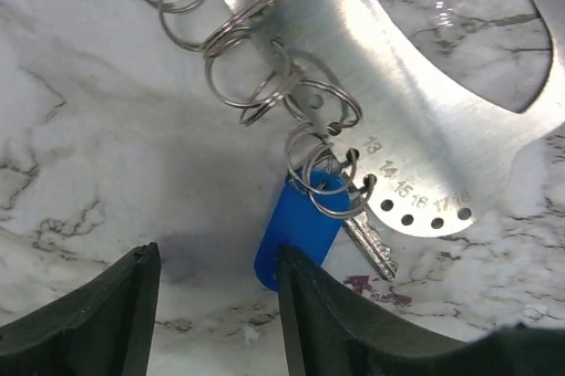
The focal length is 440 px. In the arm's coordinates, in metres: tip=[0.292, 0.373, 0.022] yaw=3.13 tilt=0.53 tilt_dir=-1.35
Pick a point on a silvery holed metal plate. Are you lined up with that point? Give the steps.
Silvery holed metal plate: pixel (438, 146)
Going straight down, the gripper lands at: (220, 249)
Error right in the picture ~ 0.069 m
Error up in the picture ~ 0.039 m
Picture right, in the arm's axes = (cos(yaw), sin(yaw)) = (cos(3.13), sin(3.13)) = (-1.000, 0.012)
Picture up, in the arm's axes = (-sin(yaw), cos(yaw)) = (-0.012, -1.000)
Move = error right * picture right + error up * picture up = 0.069 * (-1.000, 0.012) + 0.039 * (-0.012, -1.000) = (-0.069, -0.038) m
Goal = tip + move = (0.292, 0.373) + (-0.069, -0.038) = (0.223, 0.335) m
Length of the move = sqrt((-0.069)**2 + (-0.038)**2) = 0.079 m
Lined up (within 0.02 m)? 0.079 >= 0.02, so no
